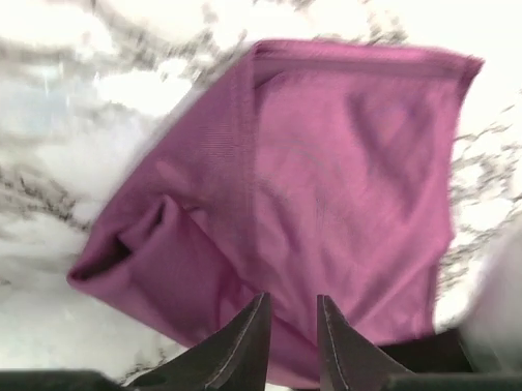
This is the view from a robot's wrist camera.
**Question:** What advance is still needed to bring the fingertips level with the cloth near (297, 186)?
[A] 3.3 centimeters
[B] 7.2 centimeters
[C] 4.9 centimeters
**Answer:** [B]

